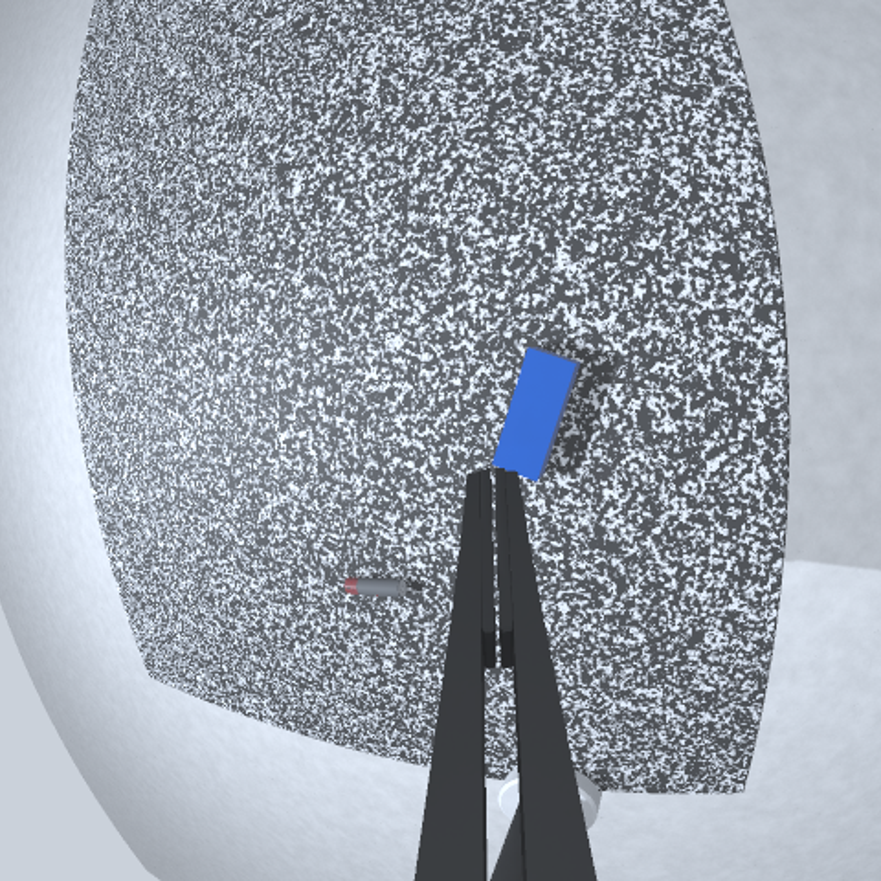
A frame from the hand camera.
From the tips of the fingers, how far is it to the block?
I'd put it at 21.2 centimetres.
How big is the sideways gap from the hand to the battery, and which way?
8.8 centimetres to the left to line up with the battery.
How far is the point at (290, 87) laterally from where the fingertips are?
Close to 15.9 centimetres to the left.
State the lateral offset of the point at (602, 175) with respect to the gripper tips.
Probably 7.3 centimetres to the right.
